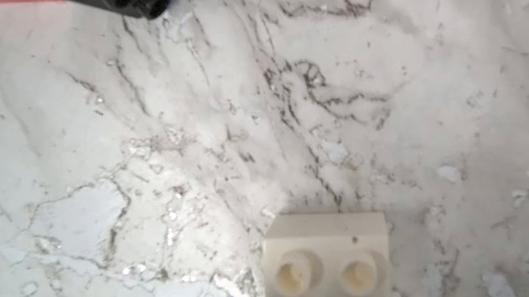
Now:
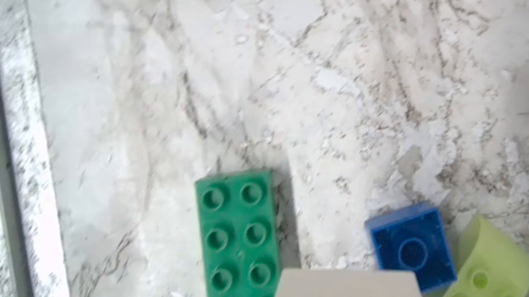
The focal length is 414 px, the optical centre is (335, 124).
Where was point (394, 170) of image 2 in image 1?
out of view
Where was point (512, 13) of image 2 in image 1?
[422, 66]
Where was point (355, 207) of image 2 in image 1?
out of view
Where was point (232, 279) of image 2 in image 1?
out of view
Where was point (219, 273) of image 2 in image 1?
out of view
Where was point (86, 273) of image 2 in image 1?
out of view
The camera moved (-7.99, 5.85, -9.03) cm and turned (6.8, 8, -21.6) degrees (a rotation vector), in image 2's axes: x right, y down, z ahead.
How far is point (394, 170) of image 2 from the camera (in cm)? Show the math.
In image 1: out of view, so can't triangulate
Depth by eye ≈ 20.4 cm
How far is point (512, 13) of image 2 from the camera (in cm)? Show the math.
In image 1: (422, 66)
Lens distortion: small, but non-square pixels can throw off triangulation
Depth by eye ≈ 21.0 cm
